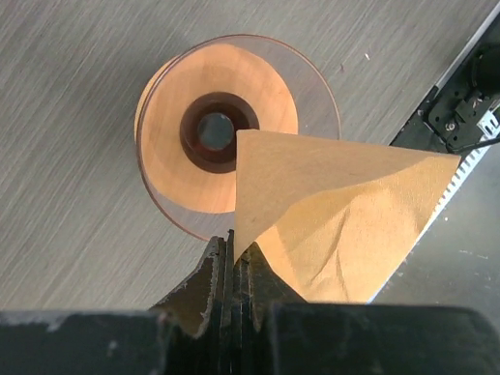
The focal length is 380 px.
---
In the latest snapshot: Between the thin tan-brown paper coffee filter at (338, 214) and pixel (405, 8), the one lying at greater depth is pixel (405, 8).
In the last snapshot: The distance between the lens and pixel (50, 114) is 0.368 metres.
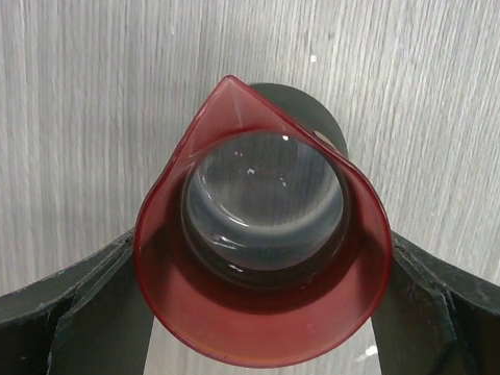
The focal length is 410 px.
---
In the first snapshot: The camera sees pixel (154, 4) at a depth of 0.374 metres.
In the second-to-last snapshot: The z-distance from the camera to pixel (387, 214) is 0.167 metres.
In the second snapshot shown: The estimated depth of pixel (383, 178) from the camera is 0.244 metres.
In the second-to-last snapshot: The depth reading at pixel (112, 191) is 0.400 metres.
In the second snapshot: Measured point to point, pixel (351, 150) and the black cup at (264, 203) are 0.061 metres apart.
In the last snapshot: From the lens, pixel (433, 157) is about 0.239 metres away.
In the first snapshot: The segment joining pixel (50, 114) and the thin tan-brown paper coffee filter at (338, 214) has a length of 0.322 metres.
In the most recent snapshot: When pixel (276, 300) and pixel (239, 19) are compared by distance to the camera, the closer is pixel (276, 300).
